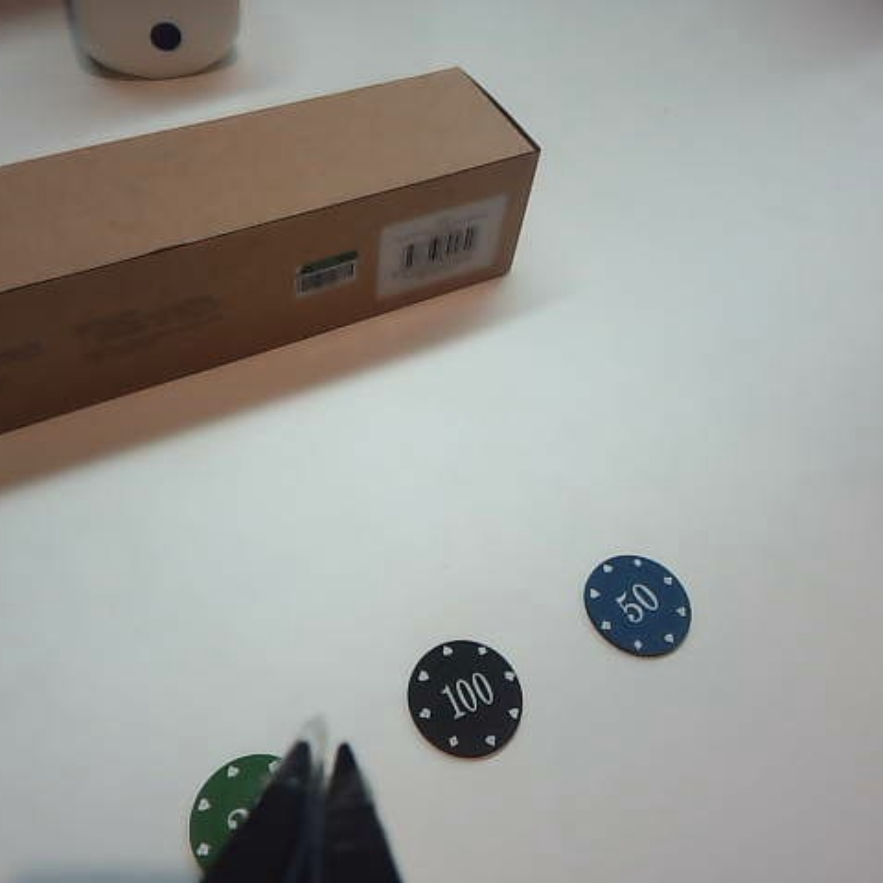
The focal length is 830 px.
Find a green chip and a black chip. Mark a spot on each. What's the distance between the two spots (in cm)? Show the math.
Green chip: at (227, 799), depth ≈ 25.4 cm
Black chip: at (464, 688), depth ≈ 28.0 cm
Gap across the image ≈ 7.8 cm
Depth gap = 28.0 - 25.4 = 2.6 cm
Straight-line distance = √(gap across the image² + depth gap²) = √(7.8² + 2.6²) = 8.2 cm
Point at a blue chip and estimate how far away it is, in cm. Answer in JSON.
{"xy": [635, 602], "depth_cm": 30.5}
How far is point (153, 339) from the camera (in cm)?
32.0
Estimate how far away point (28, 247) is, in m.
0.29
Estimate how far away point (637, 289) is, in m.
0.40
